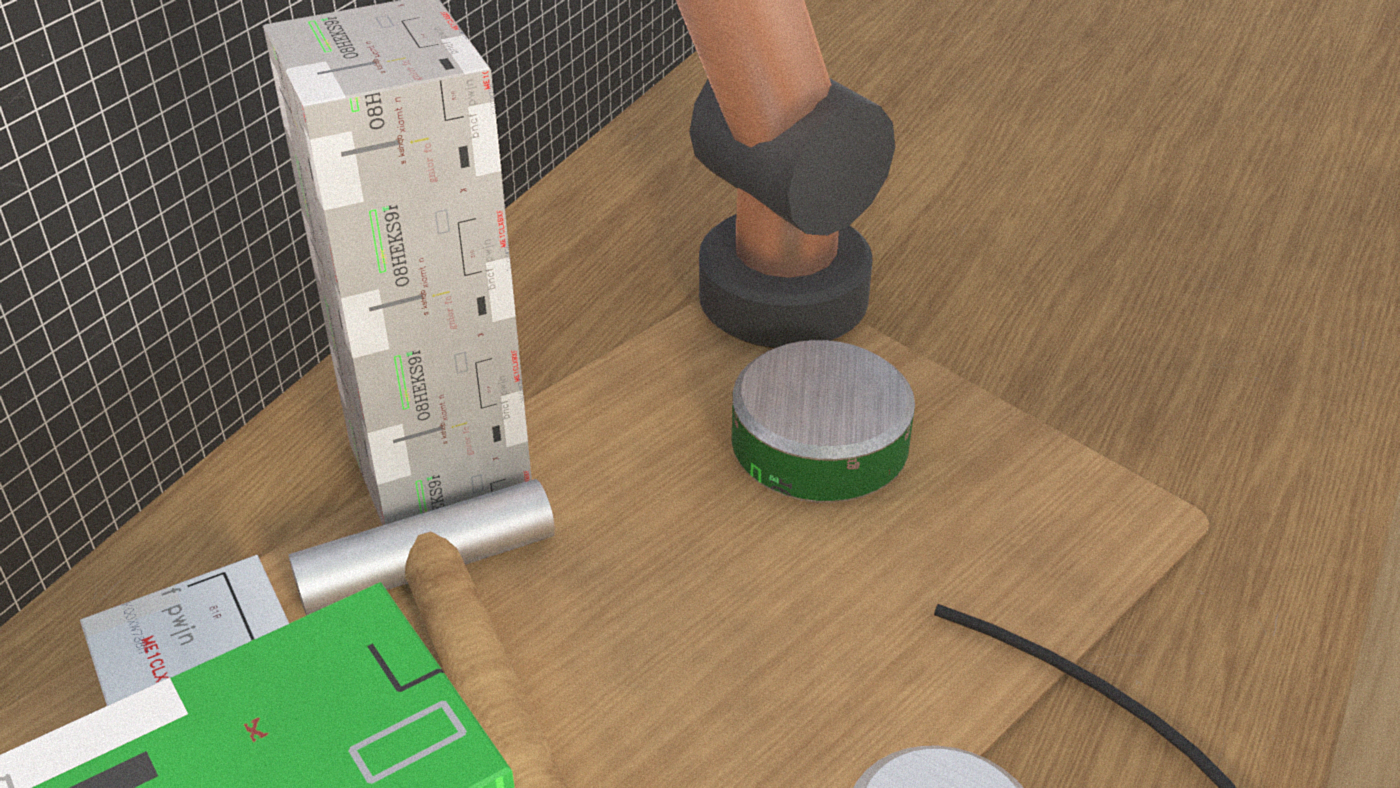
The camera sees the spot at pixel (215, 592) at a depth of 0.574 m.
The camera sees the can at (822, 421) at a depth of 0.646 m.
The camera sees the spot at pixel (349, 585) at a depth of 0.593 m.
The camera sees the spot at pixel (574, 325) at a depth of 0.762 m.
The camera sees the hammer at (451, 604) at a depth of 0.573 m.
